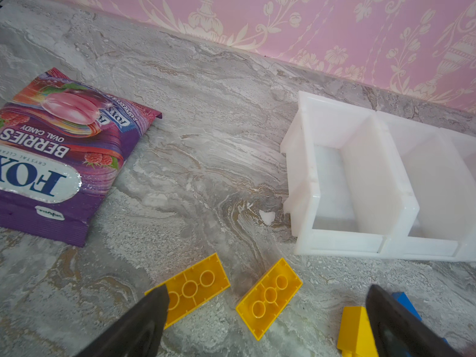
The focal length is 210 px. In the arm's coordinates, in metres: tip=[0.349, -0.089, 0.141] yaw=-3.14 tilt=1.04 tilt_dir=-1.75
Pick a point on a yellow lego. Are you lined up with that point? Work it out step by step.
Yellow lego: pixel (262, 305)
Where the gripper would land if lowered vertically: (225, 306)
Error right in the image ≈ 0.031 m
Error up in the image ≈ 0.000 m
Image right, in the arm's axes = (cos(yaw), sin(yaw)) = (cos(-3.14), sin(-3.14)) = (-1.000, -0.002)
Image up, in the arm's axes = (-sin(yaw), cos(yaw)) = (0.002, -1.000)
Move = error right × image right + error up × image up = 0.031 × (-1.000, -0.002) + 0.000 × (0.002, -1.000) = (-0.031, 0.000) m
Target = tip + move = (0.349, -0.089) + (-0.031, 0.000) = (0.318, -0.089) m
Distance to move = √((-0.031)² + 0.000²) = 0.031 m
Lined up (within 0.02 m)? 0.031 ≥ 0.02, so no
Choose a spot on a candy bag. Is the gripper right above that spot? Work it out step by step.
Candy bag: pixel (57, 142)
Where the gripper would land if lowered vertically: (225, 306)
Error right in the image ≈ -0.177 m
Error up in the image ≈ 0.125 m
Image right, in the arm's axes = (cos(yaw), sin(yaw)) = (cos(-3.14), sin(-3.14)) = (-1.000, -0.002)
Image up, in the arm's axes = (-sin(yaw), cos(yaw)) = (0.002, -1.000)
Move = error right × image right + error up × image up = -0.177 × (-1.000, -0.002) + 0.125 × (0.002, -1.000) = (0.177, -0.125) m
Target = tip + move = (0.349, -0.089) + (0.177, -0.125) = (0.526, -0.214) m
Distance to move = √(0.177² + (-0.125)²) = 0.217 m
Lined up (within 0.02 m)? 0.217 ≥ 0.02, so no
